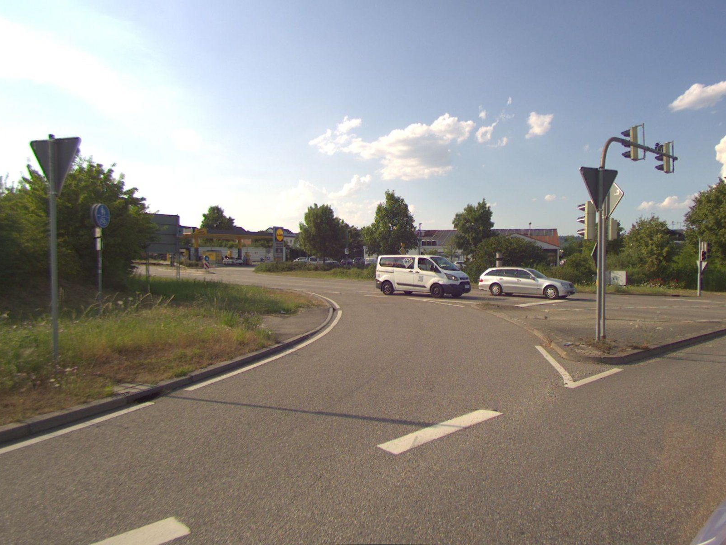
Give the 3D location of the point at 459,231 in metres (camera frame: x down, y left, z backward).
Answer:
(-4.37, -10.74, -49.06)

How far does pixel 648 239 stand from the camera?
3667cm

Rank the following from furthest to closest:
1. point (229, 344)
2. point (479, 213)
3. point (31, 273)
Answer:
point (479, 213)
point (31, 273)
point (229, 344)

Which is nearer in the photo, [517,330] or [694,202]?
[517,330]

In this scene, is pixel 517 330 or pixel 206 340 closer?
pixel 206 340

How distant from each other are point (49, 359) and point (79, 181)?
16.7 meters

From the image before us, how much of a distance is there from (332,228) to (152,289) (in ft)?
113

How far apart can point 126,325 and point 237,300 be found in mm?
9621

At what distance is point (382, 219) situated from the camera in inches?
2073

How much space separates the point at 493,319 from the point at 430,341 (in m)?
3.96

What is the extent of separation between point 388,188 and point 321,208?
8.82 metres

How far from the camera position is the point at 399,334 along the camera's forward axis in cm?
995

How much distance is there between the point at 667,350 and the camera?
25.4 ft

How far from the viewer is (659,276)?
34.2 m

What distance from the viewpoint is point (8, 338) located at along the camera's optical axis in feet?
20.1

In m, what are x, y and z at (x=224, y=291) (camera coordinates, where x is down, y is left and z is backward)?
(0.78, 5.91, -19.68)

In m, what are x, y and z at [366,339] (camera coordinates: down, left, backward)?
(1.33, -0.09, -9.26)

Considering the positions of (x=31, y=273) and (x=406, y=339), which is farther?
(x=31, y=273)

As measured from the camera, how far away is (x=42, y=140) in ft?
20.7

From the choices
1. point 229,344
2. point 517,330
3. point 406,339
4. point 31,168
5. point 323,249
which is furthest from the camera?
point 323,249

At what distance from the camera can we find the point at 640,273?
35.0 meters

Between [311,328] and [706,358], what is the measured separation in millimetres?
7807

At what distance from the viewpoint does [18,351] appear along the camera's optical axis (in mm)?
5903
